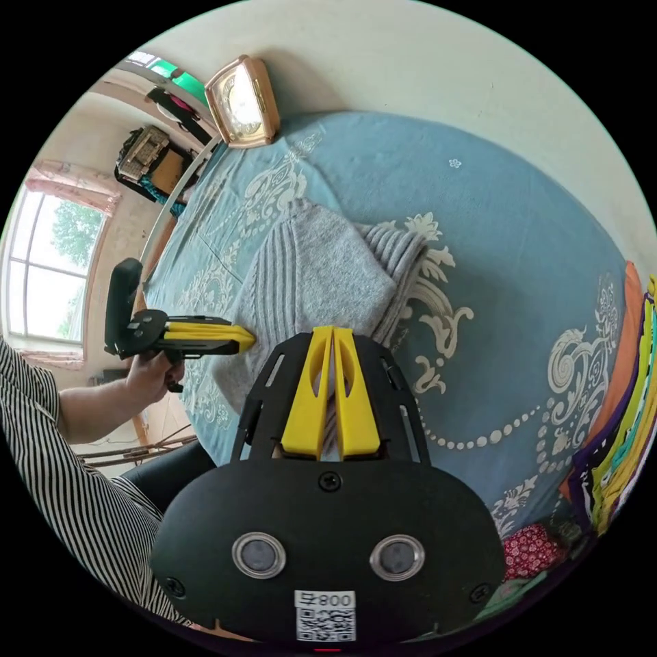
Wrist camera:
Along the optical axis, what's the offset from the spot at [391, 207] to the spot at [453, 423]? around -2.2 inches
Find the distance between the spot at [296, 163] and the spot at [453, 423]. around 25.4 inches
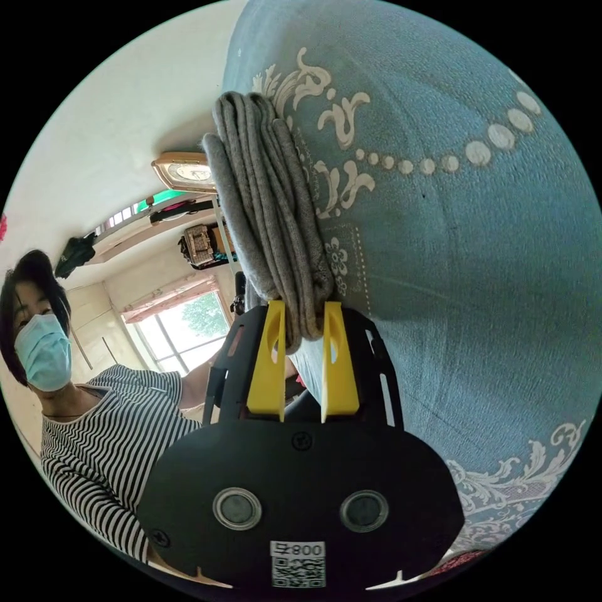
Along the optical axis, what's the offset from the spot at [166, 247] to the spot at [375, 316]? around -91.7 inches
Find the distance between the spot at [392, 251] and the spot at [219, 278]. around 139.0 inches
